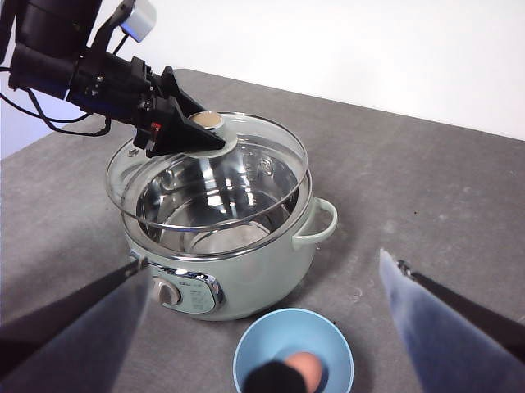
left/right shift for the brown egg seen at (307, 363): 0.040 metres right
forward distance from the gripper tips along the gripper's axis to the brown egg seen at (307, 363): 0.181 metres
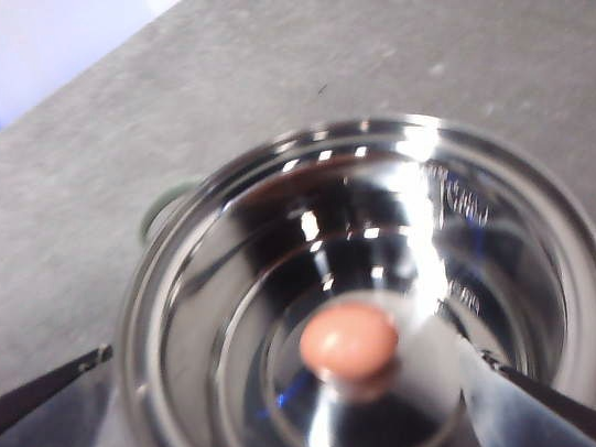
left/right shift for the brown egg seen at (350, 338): 0.032 metres right
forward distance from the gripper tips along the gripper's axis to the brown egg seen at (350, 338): 0.121 metres
